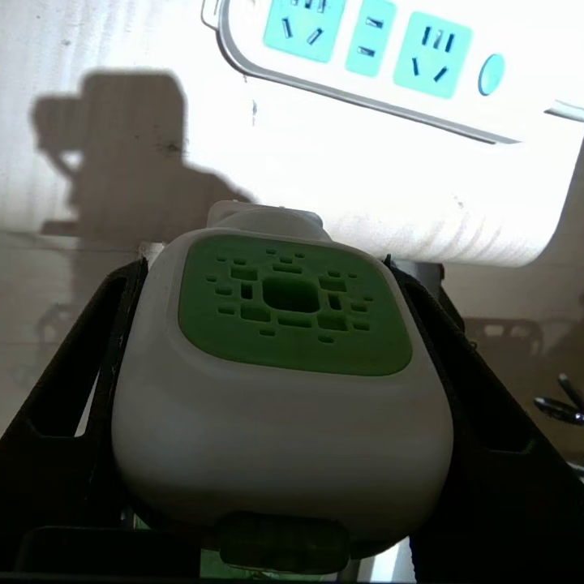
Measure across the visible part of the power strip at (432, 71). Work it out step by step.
Real size ≈ 15.7 cm
Endpoints: (242, 71), (556, 71)
Size in pixels = 556 - 242 = 314 px
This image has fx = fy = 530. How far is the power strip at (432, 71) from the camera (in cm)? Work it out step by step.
Distance from the camera = focal length × real size / size in pixels = 530 × 15.7 / 314 = 26.5 cm
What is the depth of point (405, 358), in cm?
7.9
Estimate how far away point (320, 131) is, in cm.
28.0
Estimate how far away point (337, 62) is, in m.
0.243
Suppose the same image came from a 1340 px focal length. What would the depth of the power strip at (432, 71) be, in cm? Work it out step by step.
Distance from the camera = focal length × real size / size in pixels = 1340 × 15.7 / 314 = 67.0 cm
